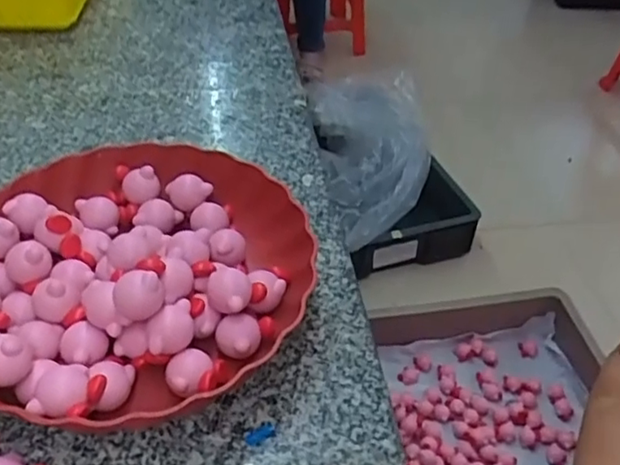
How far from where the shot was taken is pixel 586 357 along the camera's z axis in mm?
1366

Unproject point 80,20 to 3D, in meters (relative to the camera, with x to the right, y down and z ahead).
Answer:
(-0.302, -0.278, 0.826)

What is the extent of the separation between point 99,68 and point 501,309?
0.931 metres

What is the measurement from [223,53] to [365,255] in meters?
0.784

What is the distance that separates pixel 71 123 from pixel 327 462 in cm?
44.0

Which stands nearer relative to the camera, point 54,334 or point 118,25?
point 54,334

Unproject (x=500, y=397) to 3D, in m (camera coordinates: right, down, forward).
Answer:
(0.378, 0.329, 1.263)

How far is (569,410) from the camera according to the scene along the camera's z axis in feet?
4.061

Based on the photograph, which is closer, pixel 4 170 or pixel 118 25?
pixel 4 170

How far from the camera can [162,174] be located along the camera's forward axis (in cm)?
52.2

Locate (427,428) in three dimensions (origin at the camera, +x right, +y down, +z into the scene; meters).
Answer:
(0.217, 0.363, 1.177)

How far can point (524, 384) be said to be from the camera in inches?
50.04

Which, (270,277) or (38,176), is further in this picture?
(38,176)

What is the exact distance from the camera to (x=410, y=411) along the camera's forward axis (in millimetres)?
1206

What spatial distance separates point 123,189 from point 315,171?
173 mm

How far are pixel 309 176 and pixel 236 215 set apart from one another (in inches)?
3.92

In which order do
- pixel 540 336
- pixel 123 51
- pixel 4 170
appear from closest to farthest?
pixel 4 170 < pixel 123 51 < pixel 540 336

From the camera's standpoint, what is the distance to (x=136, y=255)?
42.7 centimetres

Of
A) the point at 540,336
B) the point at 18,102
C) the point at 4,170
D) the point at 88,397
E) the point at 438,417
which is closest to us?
the point at 88,397

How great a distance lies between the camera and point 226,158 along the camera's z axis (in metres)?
0.506

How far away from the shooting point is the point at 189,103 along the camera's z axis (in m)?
0.666

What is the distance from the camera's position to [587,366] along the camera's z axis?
4.486 feet

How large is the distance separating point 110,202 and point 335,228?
181mm
